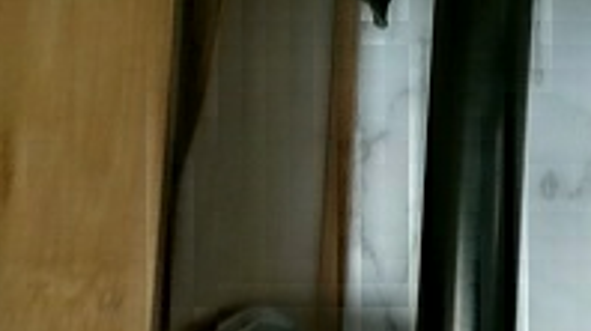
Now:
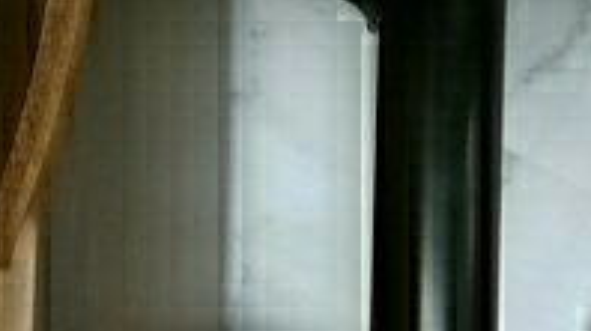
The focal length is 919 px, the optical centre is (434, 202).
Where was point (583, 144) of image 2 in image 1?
out of view
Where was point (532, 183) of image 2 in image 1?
out of view
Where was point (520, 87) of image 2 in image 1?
out of view
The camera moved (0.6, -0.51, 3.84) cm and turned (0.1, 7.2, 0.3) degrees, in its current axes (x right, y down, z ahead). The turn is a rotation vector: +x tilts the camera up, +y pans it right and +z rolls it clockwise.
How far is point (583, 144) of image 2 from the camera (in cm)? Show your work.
In image 1: out of view, so can't triangulate
Depth by eye ≈ 22.7 cm
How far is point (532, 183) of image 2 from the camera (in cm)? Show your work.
In image 1: out of view, so can't triangulate
Depth by eye ≈ 22.6 cm
